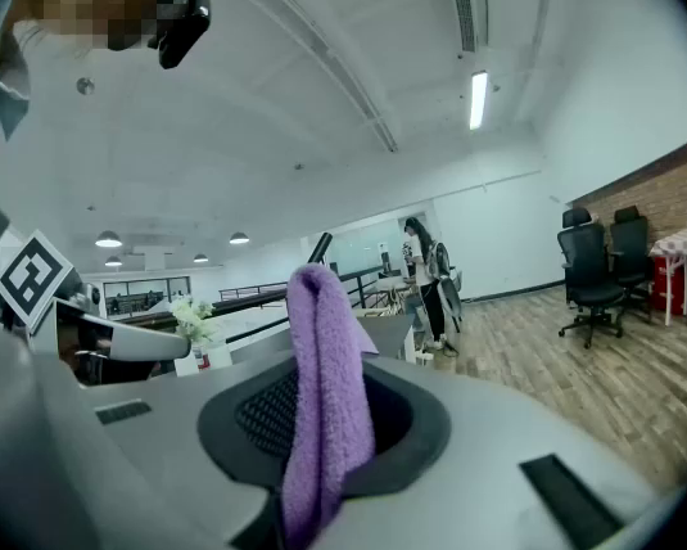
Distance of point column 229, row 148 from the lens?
286.7 cm
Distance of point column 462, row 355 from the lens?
192.3 cm
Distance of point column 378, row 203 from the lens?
431.7 cm
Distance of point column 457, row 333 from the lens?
249.6 cm
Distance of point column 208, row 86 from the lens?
147.7 cm
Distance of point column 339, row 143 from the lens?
359.1 cm
